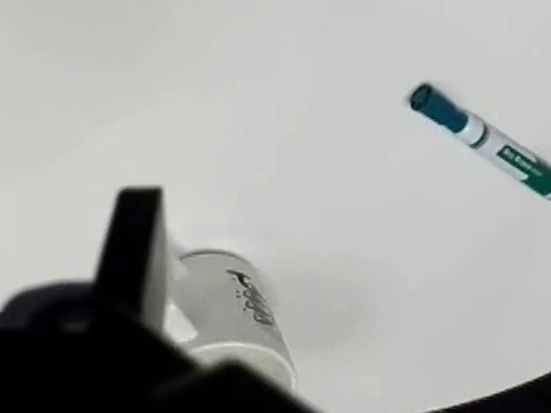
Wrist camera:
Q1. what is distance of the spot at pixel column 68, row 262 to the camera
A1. about 62.5 centimetres

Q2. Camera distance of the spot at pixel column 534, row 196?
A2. about 66.7 centimetres

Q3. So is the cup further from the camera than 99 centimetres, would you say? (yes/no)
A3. no

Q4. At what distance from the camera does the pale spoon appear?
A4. I can't see the pale spoon here.

